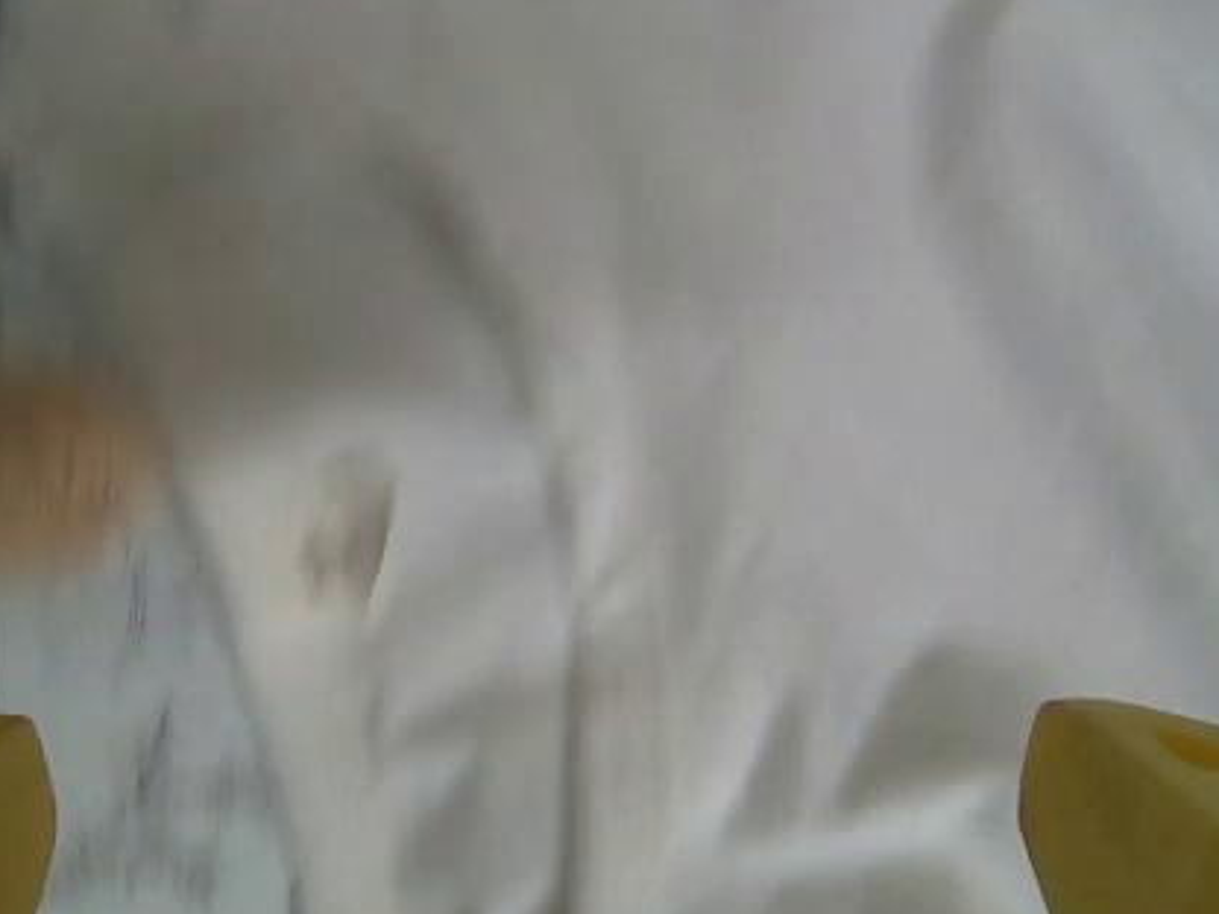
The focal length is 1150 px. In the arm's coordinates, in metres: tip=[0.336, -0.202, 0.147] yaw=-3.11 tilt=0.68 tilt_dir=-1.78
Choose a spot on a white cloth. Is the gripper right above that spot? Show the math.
White cloth: pixel (883, 54)
Going straight down, the gripper lands at: (404, 661)
Gap right in the image ≈ 0.103 m
Gap up in the image ≈ 0.126 m
Image right, in the arm's axes = (cos(yaw), sin(yaw)) = (cos(-3.11), sin(-3.11)) = (-1.000, -0.032)
Image up, in the arm's axes = (-sin(yaw), cos(yaw)) = (0.032, -1.000)
Move = gap right · image right + gap up · image up = 0.103 · (-1.000, -0.032) + 0.126 · (0.032, -1.000) = (-0.099, -0.129) m
Goal = tip + move = (0.336, -0.202) + (-0.099, -0.129) = (0.237, -0.331) m
Length of the move = √((-0.099)² + (-0.129)²) = 0.163 m
Lined up (within 0.02 m)? 0.163 ≥ 0.02, so no
